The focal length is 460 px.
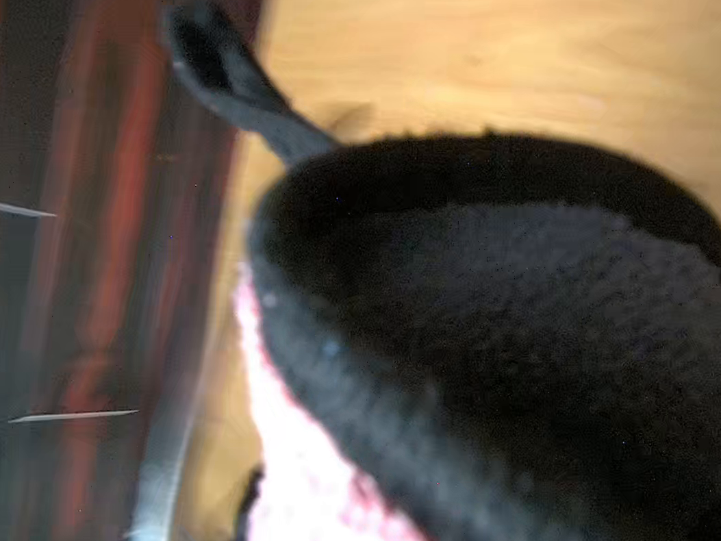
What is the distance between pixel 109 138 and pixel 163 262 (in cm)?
14.8

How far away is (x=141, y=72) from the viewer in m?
0.62

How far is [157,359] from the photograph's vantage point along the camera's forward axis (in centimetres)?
70.2

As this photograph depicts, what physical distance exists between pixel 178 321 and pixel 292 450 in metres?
0.69

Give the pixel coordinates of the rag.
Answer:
(500, 374)

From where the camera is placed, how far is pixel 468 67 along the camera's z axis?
1.089 ft

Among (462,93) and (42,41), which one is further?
(42,41)

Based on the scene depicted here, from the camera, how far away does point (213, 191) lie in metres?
0.70

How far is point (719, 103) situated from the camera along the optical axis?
0.20 metres

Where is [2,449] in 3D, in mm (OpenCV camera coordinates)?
(-413, 203, 622)

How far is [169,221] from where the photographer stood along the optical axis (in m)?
0.67

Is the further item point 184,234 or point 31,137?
point 184,234

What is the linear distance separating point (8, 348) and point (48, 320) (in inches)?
1.80

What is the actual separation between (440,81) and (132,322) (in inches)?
20.33

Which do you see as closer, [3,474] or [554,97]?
[554,97]

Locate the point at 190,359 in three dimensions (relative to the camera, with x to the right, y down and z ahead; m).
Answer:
(-0.240, 0.125, 0.726)

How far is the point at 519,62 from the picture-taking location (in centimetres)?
29.6

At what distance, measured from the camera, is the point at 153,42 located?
623 millimetres
